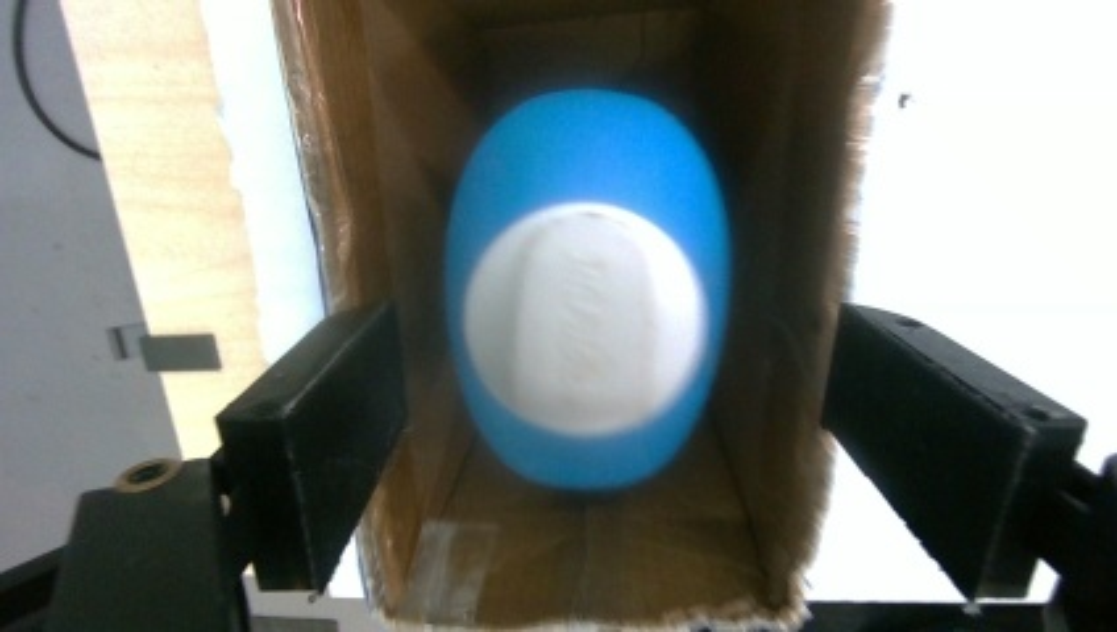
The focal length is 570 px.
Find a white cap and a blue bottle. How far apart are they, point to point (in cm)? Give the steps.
White cap: pixel (588, 325), depth ≈ 10.8 cm
Blue bottle: pixel (588, 240), depth ≈ 10.4 cm
Offset in the image plane ≈ 1.5 cm
Depth offset = 10.8 − 10.4 = 0.4 cm
Distance = √(offset in the image plane² + depth offset²) = √(1.5² + 0.4²) = 1.6 cm
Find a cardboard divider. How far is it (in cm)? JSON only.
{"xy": [673, 551], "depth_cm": 14.2}
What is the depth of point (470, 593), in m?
0.136
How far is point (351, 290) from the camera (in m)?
0.095
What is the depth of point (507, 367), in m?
0.112
